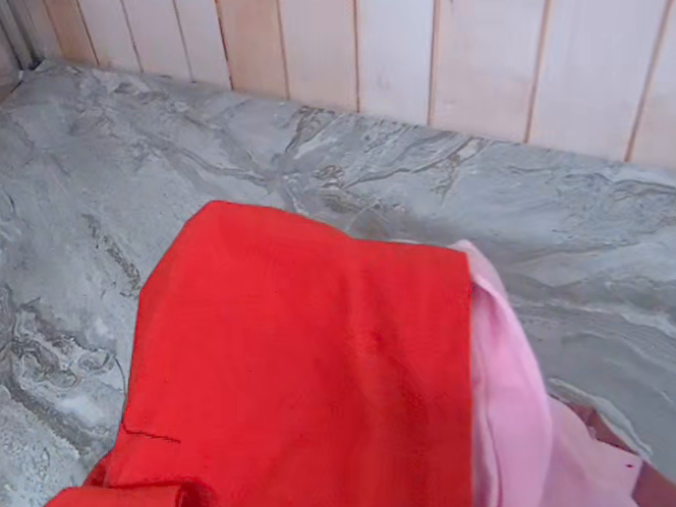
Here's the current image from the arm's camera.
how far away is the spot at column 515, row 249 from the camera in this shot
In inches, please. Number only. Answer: 19.9
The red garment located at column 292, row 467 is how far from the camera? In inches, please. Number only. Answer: 10.6
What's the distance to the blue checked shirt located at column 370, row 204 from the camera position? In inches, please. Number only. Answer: not in view
